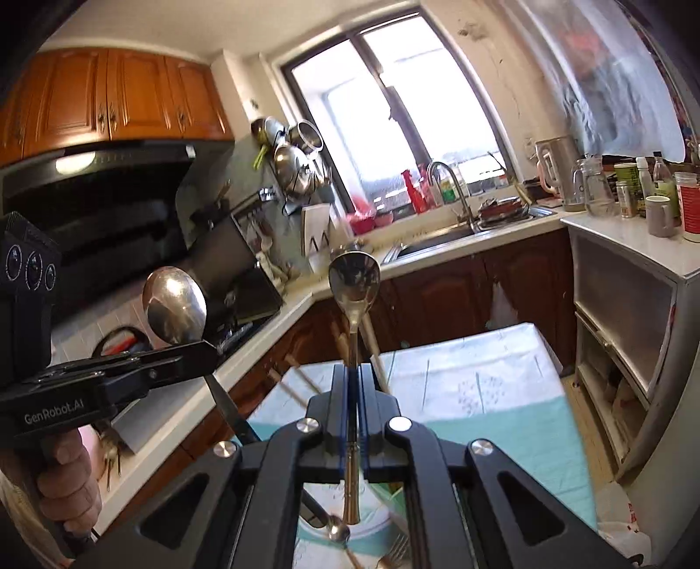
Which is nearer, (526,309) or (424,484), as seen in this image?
(424,484)

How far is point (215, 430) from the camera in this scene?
1.729 ft

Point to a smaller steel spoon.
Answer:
(353, 280)

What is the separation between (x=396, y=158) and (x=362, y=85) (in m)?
0.584

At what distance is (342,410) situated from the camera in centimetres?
9.0

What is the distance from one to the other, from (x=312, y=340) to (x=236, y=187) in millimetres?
845

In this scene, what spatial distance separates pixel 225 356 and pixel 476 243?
905 mm

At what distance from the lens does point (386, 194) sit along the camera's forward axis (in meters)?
1.542

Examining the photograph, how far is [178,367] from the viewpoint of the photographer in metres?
0.161

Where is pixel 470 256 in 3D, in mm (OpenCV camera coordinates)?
(418, -158, 869)

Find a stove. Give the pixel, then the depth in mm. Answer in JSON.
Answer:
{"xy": [245, 315], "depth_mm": 1052}

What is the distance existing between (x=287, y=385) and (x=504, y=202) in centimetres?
107.0

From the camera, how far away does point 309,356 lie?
97.0cm

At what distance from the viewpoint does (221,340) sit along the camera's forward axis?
0.841m

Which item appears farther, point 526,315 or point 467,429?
point 526,315

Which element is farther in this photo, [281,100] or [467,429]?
[281,100]

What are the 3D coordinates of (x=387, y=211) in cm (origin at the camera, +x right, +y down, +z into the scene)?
(20.8, -52.3, 148.4)

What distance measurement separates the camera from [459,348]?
512 mm

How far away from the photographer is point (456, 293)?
930mm
